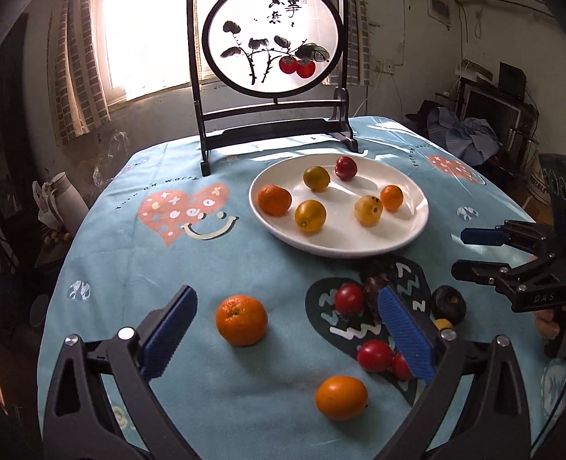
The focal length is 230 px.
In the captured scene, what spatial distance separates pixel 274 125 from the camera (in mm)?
480

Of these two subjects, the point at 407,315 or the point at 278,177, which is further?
the point at 278,177

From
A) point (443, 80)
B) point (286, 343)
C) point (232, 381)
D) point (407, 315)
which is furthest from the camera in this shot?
point (443, 80)

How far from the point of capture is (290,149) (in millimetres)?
490

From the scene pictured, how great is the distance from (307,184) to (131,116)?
101.9cm

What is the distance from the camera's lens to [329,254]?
21.6cm

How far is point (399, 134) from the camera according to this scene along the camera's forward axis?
56.0cm

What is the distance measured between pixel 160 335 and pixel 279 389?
0.423 ft

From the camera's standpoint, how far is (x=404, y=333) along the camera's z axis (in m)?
0.08

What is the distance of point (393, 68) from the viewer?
96.7 centimetres

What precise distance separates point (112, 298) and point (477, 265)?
0.37 meters

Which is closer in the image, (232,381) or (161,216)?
(232,381)

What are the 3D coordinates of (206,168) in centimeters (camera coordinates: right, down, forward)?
(-15.5, -12.2, 42.3)

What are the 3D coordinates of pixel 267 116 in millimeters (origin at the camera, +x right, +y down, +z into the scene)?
(-81, -575, 1034)

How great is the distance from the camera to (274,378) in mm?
160

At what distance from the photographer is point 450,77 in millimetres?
973

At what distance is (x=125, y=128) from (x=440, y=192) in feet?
4.11

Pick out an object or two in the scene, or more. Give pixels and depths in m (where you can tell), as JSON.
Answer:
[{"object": "mandarin", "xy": [242, 320], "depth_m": 0.170}, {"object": "white jug", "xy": [65, 195]}, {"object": "dark-framed round painted screen", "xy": [274, 41], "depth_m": 0.349}, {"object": "white plate", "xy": [338, 251], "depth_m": 0.212}]
